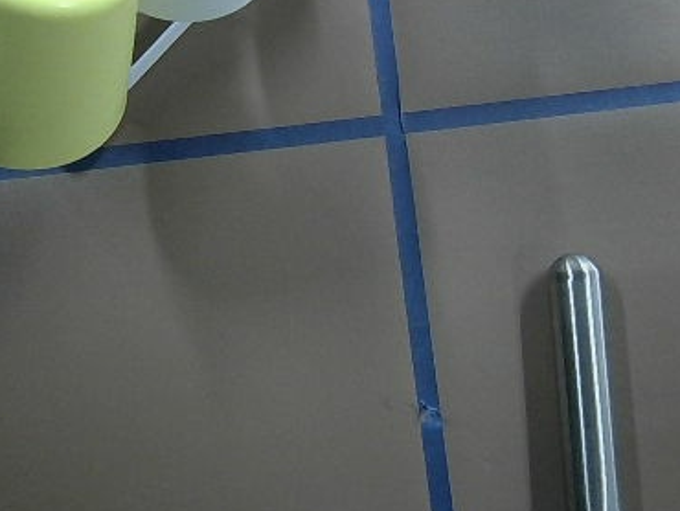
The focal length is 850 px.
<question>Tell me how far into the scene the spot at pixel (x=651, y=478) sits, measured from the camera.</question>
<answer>approximately 391 millimeters</answer>
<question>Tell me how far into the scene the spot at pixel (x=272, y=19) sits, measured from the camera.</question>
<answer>approximately 395 millimeters</answer>
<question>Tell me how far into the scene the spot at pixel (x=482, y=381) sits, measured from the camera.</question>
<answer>approximately 392 millimeters</answer>
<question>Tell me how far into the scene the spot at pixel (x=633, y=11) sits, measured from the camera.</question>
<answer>approximately 396 millimeters</answer>
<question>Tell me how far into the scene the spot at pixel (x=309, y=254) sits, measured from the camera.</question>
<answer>approximately 393 millimeters</answer>
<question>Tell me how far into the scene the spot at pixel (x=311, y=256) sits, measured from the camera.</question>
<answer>approximately 393 millimeters</answer>
